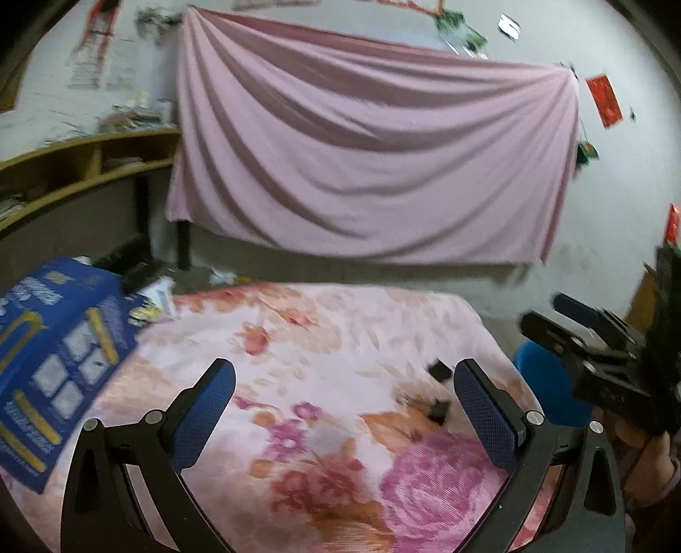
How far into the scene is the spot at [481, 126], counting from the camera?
approximately 31.8 in
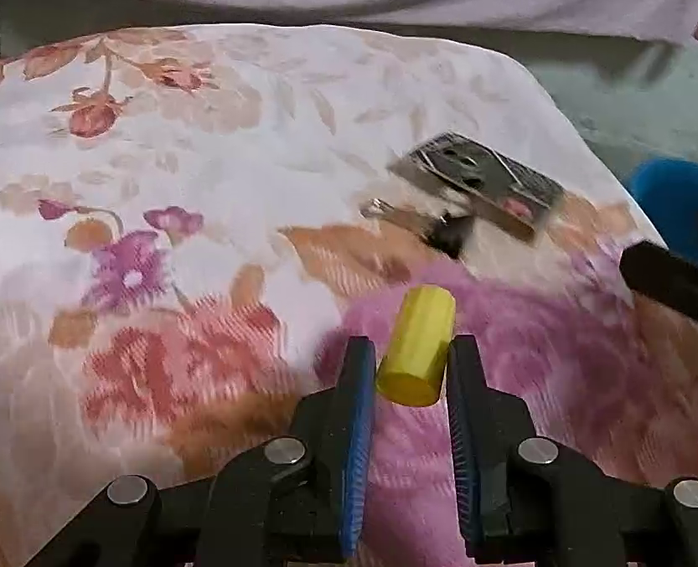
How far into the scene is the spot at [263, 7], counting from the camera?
approximately 35.9 in
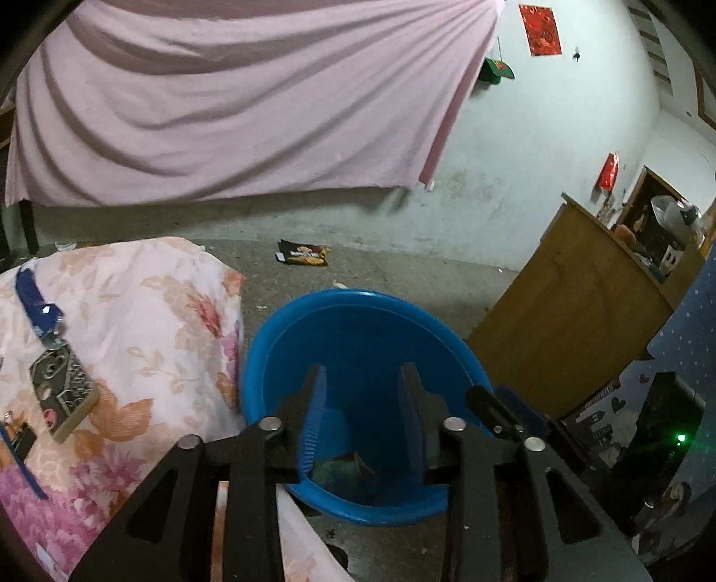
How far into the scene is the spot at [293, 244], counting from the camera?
approximately 45.4 in
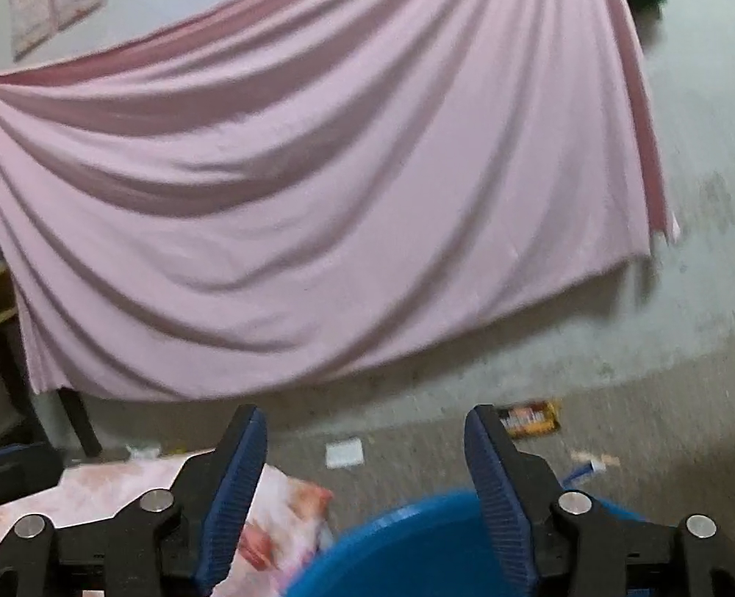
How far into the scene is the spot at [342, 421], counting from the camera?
approximately 47.5 in
